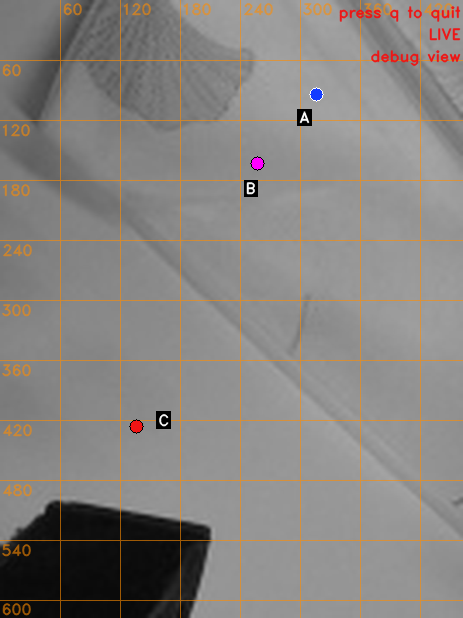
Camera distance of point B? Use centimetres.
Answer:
17.6 centimetres
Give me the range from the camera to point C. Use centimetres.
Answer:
16.7 centimetres
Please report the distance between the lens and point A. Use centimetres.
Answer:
18.5 centimetres
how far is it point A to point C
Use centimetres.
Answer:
9.1 centimetres
